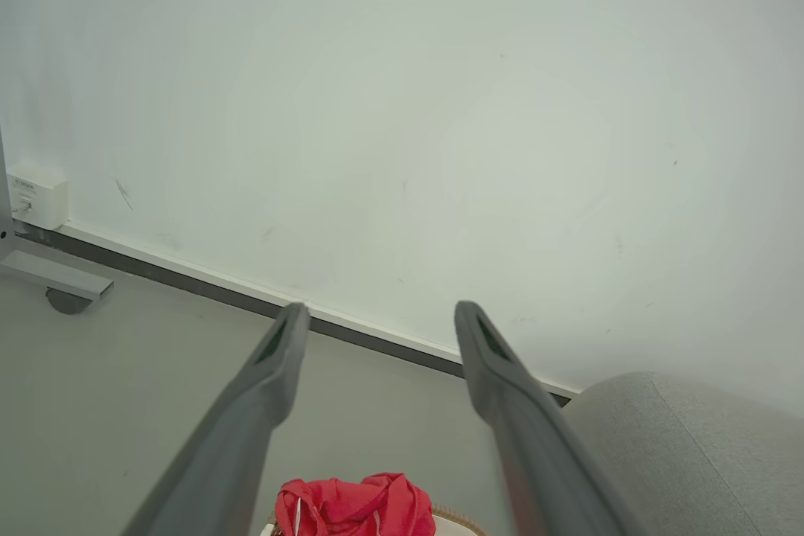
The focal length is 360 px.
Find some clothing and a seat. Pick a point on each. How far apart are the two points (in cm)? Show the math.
Clothing: pixel (353, 506), depth ~ 41.1 cm
Seat: pixel (700, 447), depth ~ 45.0 cm
Offset in the image plane ~ 44.7 cm
Depth offset = 45.0 - 41.1 = 3.9 cm
Total distance = sqrt(offset in the image plane**2 + depth offset**2) = sqrt(44.7**2 + 3.9**2) = 44.9 cm
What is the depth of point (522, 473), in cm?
6.4
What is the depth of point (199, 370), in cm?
63.5
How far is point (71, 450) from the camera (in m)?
0.466
